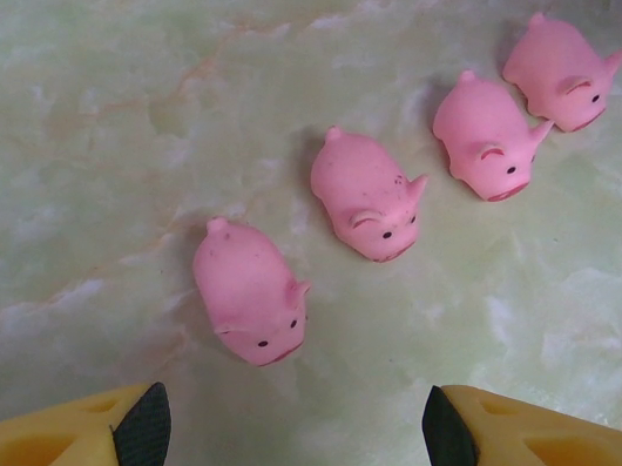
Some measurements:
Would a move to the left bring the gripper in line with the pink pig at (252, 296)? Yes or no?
Yes
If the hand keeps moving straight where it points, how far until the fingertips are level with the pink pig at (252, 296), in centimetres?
4.5
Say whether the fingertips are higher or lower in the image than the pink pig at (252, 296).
Lower
